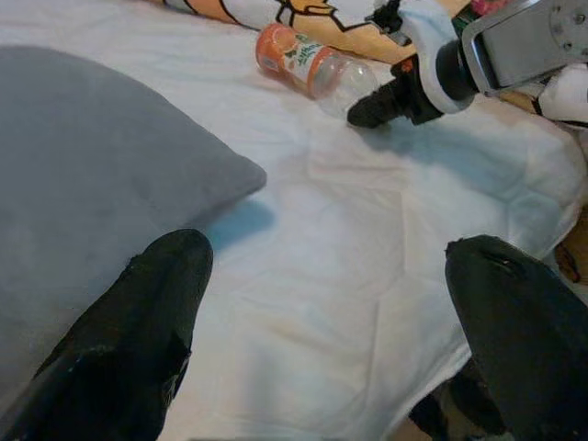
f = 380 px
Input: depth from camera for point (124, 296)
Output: ~0.067m
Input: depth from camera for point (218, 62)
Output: ~0.468m
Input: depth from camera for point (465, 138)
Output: ~0.399m
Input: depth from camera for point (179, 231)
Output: ~0.093m
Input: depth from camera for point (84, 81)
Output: ~0.258m
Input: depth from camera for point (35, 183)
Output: ~0.206m
